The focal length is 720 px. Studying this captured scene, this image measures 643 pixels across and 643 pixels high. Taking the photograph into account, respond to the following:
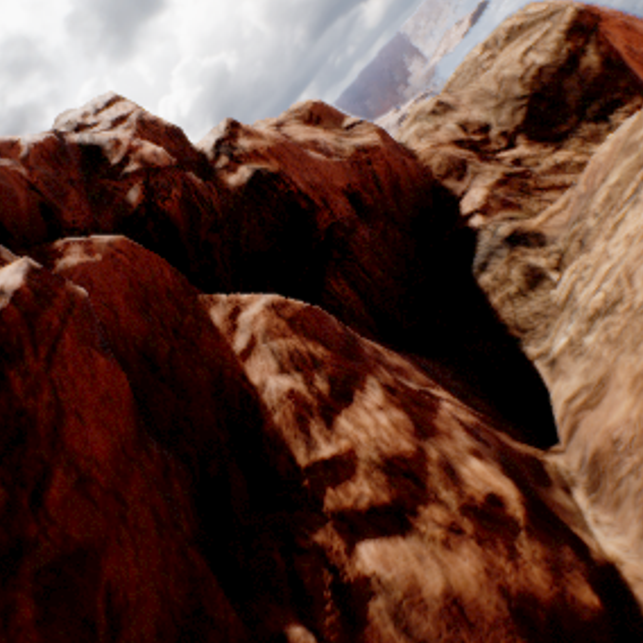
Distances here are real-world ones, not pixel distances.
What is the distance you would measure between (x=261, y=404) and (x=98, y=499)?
3368 millimetres

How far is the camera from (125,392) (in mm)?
8293

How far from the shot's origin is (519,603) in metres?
7.99

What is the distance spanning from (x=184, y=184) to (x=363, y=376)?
661 cm

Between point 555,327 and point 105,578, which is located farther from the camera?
point 555,327

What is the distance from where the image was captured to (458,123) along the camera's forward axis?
77.1 ft

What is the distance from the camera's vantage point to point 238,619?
24.6ft

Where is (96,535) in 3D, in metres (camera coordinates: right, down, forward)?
(-2.24, 2.08, 7.08)

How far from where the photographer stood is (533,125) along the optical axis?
72.3 ft

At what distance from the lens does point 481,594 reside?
801cm

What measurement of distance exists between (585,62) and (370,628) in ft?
61.5

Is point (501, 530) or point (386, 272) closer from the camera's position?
point (501, 530)

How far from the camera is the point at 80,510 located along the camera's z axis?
23.2ft

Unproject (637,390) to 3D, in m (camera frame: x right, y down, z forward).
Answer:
(4.09, 0.85, 10.52)

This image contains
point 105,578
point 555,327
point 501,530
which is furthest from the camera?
point 555,327

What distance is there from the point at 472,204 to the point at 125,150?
28.9ft

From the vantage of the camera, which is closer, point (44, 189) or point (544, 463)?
point (544, 463)

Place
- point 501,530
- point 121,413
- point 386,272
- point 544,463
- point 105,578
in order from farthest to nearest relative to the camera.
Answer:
point 386,272
point 544,463
point 501,530
point 121,413
point 105,578

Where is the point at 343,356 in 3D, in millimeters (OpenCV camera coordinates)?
(255, 497, 11498)

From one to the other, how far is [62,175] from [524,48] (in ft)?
54.0

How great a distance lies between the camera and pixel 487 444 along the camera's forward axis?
10.8 m

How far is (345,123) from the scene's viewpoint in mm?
23539

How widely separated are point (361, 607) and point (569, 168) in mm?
15404
